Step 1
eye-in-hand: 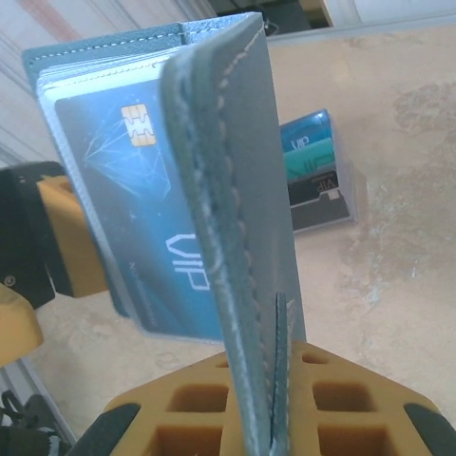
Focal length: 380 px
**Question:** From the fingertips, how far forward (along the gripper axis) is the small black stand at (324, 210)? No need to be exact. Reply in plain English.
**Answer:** About 12 inches, forward only.

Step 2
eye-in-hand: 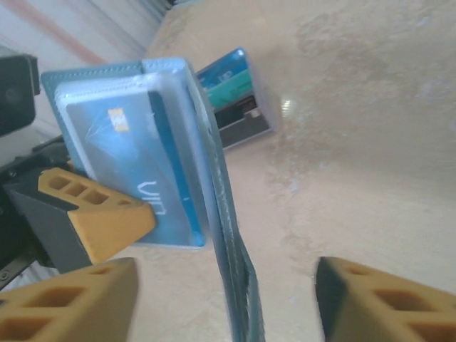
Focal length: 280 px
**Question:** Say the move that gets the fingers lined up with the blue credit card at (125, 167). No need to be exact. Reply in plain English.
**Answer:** 2 inches left and 0 inches up, then it's aligned.

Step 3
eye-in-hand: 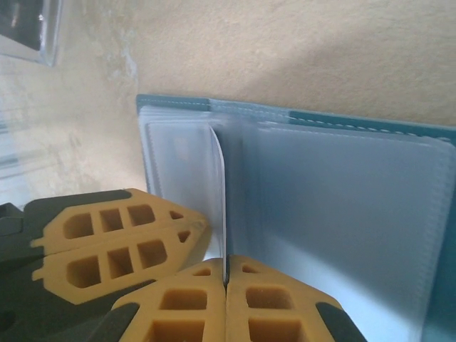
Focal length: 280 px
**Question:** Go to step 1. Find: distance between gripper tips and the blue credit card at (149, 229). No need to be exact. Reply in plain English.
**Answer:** 2 inches from the fingertips.

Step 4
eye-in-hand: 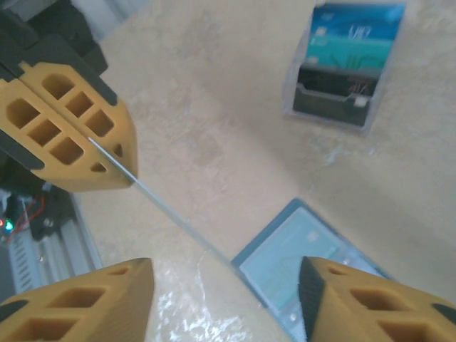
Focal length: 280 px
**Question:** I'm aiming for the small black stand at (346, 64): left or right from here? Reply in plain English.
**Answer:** I'd say right.

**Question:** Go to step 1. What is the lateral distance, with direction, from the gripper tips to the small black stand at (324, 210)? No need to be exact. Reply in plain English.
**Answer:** My estimate is 2 inches right.

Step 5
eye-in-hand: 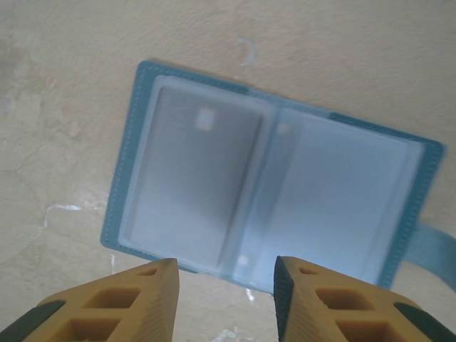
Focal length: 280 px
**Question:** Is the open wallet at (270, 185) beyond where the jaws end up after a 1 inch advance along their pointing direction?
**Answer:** yes

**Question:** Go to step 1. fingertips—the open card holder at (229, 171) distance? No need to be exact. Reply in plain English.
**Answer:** Looks like 2 inches.

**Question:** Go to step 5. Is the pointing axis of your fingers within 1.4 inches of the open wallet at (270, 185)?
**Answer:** yes

